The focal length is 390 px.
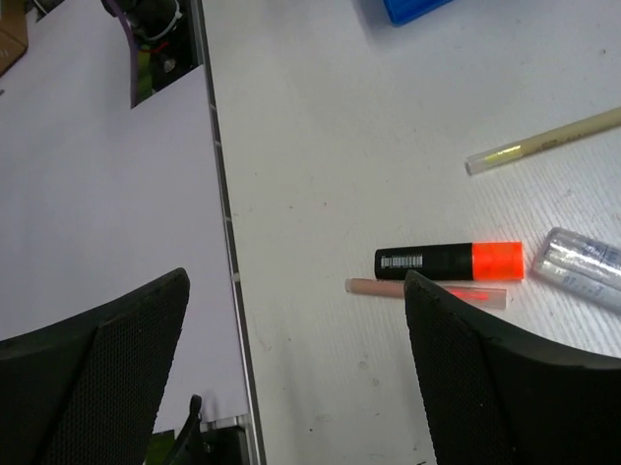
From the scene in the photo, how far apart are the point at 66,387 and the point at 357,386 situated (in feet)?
0.827

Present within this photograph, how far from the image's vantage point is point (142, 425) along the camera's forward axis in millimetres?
109

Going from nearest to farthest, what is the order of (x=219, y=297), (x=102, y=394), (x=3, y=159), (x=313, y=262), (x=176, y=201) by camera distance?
(x=102, y=394)
(x=313, y=262)
(x=219, y=297)
(x=176, y=201)
(x=3, y=159)

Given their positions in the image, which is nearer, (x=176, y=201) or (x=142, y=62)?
(x=176, y=201)

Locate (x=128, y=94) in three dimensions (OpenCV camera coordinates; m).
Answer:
(-0.254, -0.192, 0.536)

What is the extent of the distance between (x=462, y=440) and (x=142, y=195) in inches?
17.82

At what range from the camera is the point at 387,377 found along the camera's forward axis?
28.8 cm

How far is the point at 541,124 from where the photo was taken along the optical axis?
0.290m

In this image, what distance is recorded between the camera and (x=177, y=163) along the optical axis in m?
0.451

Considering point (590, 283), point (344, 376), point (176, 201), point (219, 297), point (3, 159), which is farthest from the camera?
point (3, 159)

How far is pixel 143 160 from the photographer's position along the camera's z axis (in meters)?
0.481

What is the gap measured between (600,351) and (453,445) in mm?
202

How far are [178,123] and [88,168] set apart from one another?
164mm

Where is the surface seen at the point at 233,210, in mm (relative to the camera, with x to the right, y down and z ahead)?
(-79, -22, 398)

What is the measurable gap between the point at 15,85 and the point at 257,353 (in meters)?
0.726

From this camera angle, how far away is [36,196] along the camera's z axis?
57.1 centimetres

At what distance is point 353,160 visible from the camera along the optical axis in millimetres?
352

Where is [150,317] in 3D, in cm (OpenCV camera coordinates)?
(-4.8, 2.5, 11.4)

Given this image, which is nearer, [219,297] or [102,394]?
[102,394]

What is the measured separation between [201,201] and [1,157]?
1.587ft

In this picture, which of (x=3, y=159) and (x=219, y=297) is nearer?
(x=219, y=297)

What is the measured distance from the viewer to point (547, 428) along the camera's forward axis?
2.36 inches

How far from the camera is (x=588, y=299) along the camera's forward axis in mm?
247
